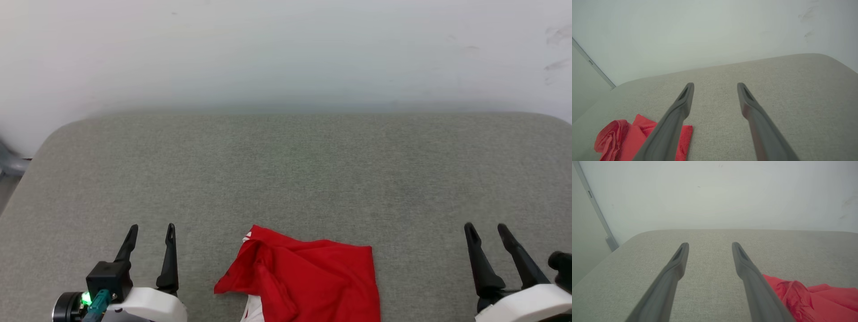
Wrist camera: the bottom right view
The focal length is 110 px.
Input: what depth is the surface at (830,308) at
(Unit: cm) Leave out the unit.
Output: 15.9
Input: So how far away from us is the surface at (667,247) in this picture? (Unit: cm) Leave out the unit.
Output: 36.1
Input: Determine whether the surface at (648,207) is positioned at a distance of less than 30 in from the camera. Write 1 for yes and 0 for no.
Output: 1
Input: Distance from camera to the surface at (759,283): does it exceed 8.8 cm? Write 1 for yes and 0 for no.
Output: 0
